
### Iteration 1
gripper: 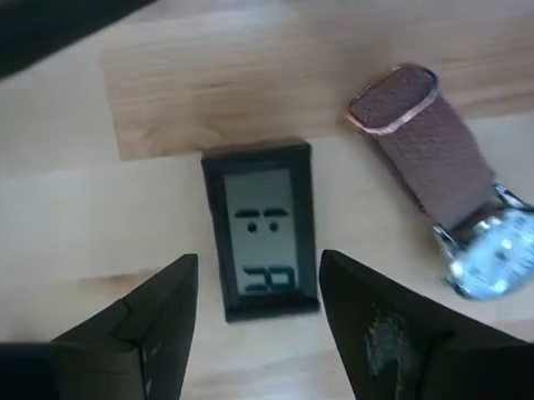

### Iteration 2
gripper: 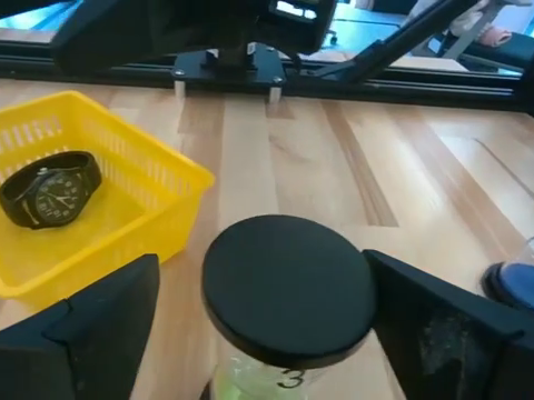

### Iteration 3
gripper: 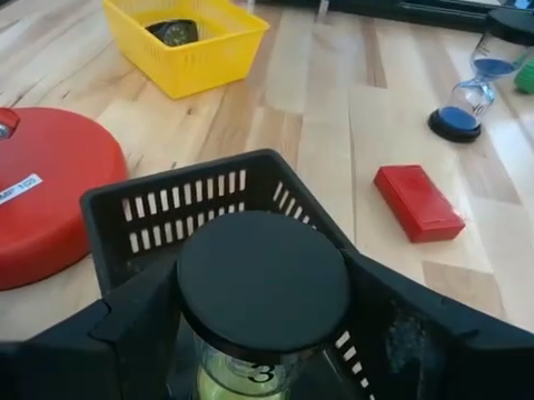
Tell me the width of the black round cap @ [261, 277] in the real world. 4.2cm
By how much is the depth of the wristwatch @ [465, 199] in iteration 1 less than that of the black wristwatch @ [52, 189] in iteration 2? 10.6cm
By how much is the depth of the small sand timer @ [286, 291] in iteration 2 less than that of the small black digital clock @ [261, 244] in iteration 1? 3.6cm
